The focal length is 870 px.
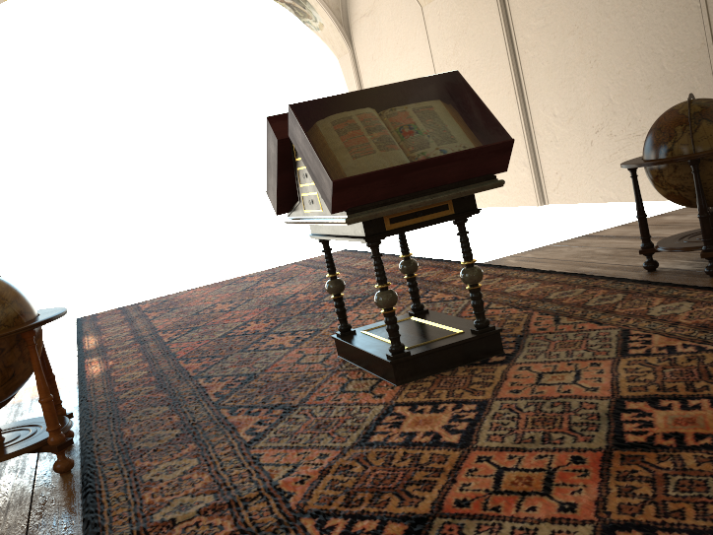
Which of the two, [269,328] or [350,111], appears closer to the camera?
[350,111]

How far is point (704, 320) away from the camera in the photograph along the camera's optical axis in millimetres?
5671

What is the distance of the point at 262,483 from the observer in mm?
4474

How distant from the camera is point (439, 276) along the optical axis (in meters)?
9.86

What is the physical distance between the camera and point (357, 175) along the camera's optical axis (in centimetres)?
527

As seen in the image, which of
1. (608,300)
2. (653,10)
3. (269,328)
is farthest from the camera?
(653,10)

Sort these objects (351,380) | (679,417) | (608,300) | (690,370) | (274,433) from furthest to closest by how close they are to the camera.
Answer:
(608,300), (351,380), (274,433), (690,370), (679,417)

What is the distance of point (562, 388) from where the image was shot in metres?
4.93

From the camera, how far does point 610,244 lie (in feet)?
31.4

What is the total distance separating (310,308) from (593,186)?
6.17 m

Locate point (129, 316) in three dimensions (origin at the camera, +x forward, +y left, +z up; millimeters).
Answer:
(12460, 3258, -707)

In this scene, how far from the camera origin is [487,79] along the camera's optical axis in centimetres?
1588

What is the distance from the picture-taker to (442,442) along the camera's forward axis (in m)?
4.49

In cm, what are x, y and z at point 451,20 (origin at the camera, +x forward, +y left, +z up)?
(1664, -181, 471)

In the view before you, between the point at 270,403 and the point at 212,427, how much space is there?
1.50 feet

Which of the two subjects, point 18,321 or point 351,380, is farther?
point 351,380

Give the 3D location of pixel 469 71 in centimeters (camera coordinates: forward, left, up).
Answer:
(1649, -213, 370)

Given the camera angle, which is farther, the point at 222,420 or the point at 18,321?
the point at 222,420

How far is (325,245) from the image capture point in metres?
6.79

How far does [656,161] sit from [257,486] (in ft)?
14.2

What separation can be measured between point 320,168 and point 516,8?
10298 mm

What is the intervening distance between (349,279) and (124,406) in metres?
4.79

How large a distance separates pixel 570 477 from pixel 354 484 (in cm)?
104
